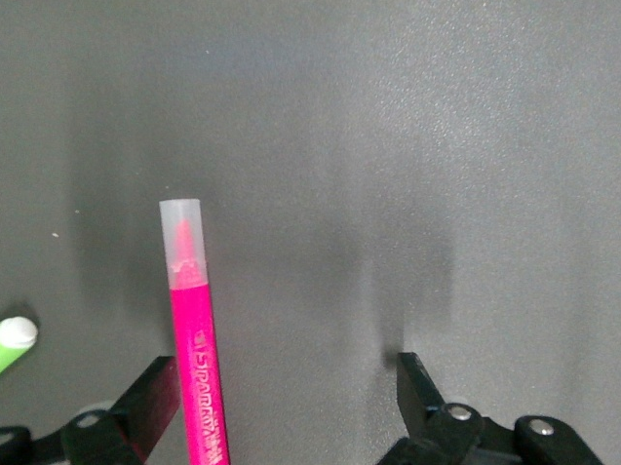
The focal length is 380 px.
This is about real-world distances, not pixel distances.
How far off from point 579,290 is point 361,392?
9.8cm

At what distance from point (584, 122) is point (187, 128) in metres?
0.16

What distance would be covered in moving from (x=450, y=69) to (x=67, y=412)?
0.730 feet

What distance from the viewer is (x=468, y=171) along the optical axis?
0.15m

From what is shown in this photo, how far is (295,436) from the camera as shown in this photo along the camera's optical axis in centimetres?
16.2

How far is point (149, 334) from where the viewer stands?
16.5 cm

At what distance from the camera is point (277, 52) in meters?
0.15

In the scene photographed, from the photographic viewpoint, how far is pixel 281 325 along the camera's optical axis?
0.16 m

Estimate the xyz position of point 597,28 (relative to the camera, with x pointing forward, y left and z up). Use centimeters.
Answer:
(14.3, -10.9, 7.8)

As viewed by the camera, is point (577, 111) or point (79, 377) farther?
point (79, 377)

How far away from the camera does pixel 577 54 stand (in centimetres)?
14.4

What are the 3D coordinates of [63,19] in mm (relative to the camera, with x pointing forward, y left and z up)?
(161, 105, 91)

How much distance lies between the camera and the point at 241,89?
0.16 m

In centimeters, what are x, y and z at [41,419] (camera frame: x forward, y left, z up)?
(17.2, 12.3, -8.6)

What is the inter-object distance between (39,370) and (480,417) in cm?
18.4

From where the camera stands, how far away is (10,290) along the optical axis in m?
0.17

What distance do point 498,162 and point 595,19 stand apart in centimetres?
6.3

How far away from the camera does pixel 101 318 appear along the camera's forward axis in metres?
0.17

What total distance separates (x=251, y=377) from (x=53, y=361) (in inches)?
3.59

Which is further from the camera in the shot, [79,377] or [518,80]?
[79,377]
